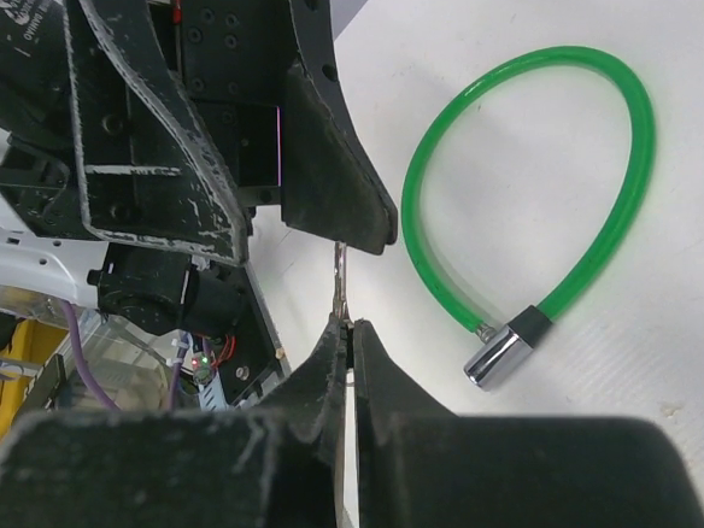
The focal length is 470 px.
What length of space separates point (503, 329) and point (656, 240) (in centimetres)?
9.9

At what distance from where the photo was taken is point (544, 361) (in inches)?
10.89

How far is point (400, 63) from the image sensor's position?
490mm

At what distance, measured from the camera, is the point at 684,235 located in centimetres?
25.4

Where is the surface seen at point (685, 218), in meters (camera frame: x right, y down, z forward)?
(0.186, -0.025, 0.258)

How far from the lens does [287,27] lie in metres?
0.188

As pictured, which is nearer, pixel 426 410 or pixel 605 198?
pixel 426 410

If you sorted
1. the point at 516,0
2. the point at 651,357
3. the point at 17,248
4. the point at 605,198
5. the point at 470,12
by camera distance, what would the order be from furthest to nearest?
the point at 470,12
the point at 516,0
the point at 17,248
the point at 605,198
the point at 651,357

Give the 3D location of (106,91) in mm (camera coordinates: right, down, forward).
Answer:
(-82, -58, 158)

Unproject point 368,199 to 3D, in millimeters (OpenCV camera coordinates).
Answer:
(5, -21, 157)

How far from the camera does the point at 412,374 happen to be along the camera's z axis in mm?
333

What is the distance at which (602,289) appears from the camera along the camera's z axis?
27.1 centimetres

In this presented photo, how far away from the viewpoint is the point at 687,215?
25.8 cm

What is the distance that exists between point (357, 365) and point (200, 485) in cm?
7.3

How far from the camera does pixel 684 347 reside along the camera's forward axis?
9.22 inches

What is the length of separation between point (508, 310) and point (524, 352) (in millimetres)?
38

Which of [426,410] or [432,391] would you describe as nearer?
[426,410]

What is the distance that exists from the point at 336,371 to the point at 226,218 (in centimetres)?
5.4

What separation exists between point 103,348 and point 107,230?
693 millimetres

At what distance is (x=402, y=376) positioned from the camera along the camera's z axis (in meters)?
0.097

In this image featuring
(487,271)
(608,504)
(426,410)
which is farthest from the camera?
(487,271)

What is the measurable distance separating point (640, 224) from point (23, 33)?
1.070 ft

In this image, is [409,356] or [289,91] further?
[409,356]
